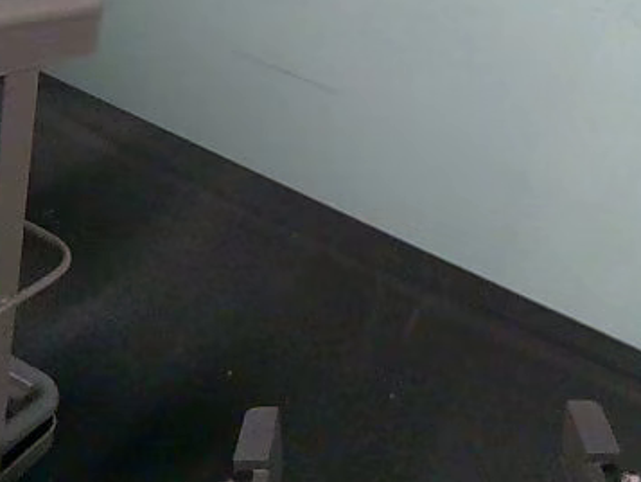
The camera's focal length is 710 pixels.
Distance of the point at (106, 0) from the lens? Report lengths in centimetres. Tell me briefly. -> About 79.3 centimetres from the camera.
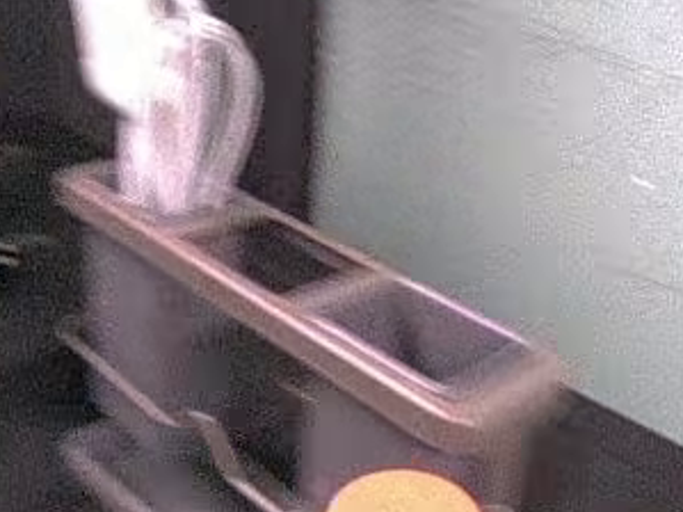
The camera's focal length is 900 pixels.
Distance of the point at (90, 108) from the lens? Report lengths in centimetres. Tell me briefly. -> About 100.6 centimetres from the camera.
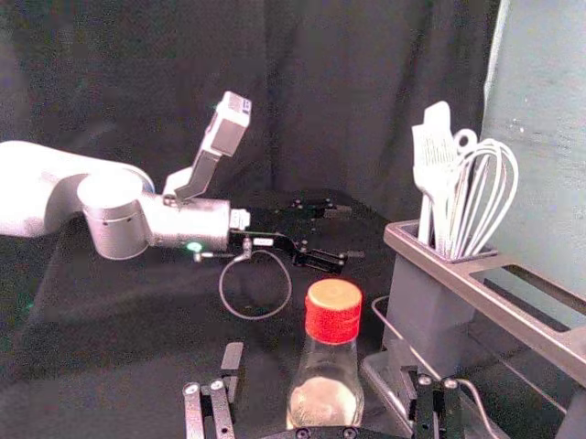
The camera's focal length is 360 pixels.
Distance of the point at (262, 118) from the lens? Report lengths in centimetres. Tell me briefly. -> About 81.0 centimetres from the camera.
